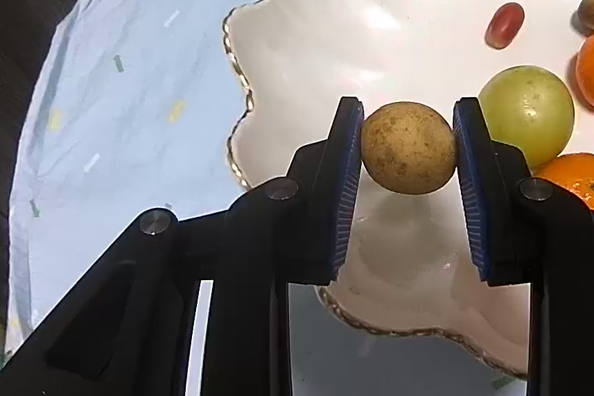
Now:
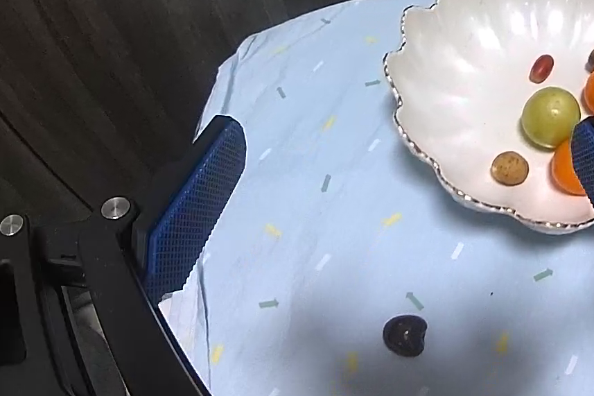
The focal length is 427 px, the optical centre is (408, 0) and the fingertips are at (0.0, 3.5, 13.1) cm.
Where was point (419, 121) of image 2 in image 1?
[286, 119]
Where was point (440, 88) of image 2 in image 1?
[336, 55]
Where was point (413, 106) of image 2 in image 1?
[277, 93]
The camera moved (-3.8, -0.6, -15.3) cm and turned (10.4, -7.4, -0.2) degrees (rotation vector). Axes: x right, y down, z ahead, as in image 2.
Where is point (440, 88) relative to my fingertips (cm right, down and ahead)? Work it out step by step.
In image 1: (336, 55)
Lens distortion: small
Corrected for the turn = (336, 55) rotated by (-10.4, 7.4, 0.2) degrees = (390, 135)
Parallax in x = 390 - 440 = -50 px
Pixels from centre = 390 - 408 = -18 px
Depth = (focal length * move right - pixels from centre * move ahead) / parallax = (427 * (-3.8) - (-18) * (-15.3)) / (-50) = (-1622.6 - 275.4) / (-50) = -1898 / (-50) = 38.0 cm
Right of the camera ~ 2.9 cm
Down from the camera ~ 8.0 cm
From the fingertips = (right, down, depth) - fingertips = (2.9, 8.0, 38.0) - (0.0, 3.5, 13.1) = (2.9, 4.5, 24.9) cm
If I closed now, would that point be between the fingertips? no
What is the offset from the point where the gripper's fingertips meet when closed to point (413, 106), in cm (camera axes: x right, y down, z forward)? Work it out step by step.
In image 1: (277, 93)
Lens distortion: small
Corrected for the turn = (277, 93) rotated by (-10.4, 7.4, 0.2) degrees = (329, 174)
Parallax in x = 329 - 413 = -84 px
Pixels from centre = 329 - 408 = -79 px
Depth = (focal length * move right - pixels from centre * move ahead) / parallax = (427 * (-3.8) - (-79) * (-15.3)) / (-84) = (-1622.6 - 1208.7) / (-84) = -2831.3 / (-84) = 33.7 cm
Right of the camera ~ 0.4 cm
Down from the camera ~ 8.6 cm
From the fingertips = (right, down, depth) - fingertips = (0.4, 8.6, 33.7) - (0.0, 3.5, 13.1) = (0.4, 5.1, 20.6) cm
If I closed now, would that point be between the fingertips? no
